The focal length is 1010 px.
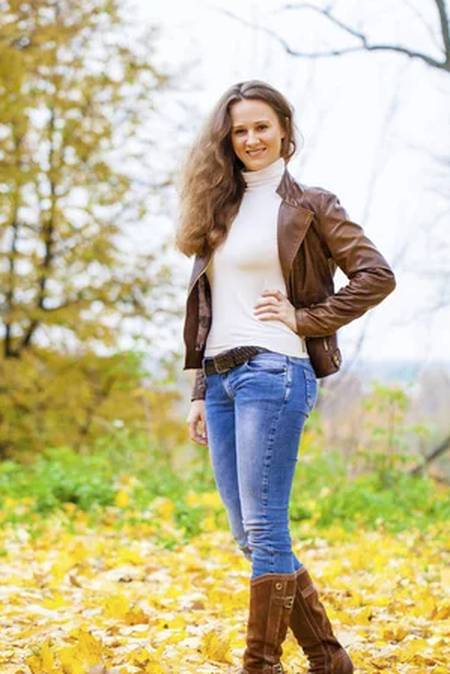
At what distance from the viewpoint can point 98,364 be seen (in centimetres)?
1286

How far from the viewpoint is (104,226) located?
12.8 m

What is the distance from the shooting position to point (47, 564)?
5892 millimetres

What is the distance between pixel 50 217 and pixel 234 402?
9762mm

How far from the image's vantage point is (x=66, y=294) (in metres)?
12.9

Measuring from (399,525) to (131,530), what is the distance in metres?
1.94

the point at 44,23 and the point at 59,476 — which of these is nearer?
the point at 59,476

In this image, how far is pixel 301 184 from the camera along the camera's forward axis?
11.2 ft

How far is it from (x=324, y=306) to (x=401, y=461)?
5.87 metres

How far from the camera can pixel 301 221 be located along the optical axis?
3237 mm

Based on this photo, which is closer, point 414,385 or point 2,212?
point 414,385

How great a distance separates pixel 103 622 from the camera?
14.7ft

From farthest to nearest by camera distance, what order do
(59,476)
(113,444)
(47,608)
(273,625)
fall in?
(113,444), (59,476), (47,608), (273,625)

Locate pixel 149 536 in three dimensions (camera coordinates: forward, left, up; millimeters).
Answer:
(6832, 511, -1353)

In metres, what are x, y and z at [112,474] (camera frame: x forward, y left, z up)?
(8.70, 0.97, -1.19)

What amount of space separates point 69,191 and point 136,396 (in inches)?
106

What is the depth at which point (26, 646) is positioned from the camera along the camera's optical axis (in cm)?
408

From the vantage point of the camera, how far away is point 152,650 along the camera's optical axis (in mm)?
4036

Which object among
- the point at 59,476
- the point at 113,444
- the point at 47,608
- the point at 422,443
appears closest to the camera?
the point at 47,608

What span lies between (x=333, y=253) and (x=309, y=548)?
3.70m

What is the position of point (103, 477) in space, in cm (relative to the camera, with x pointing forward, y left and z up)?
(829, 100, -116)

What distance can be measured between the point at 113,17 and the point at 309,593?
1087 centimetres
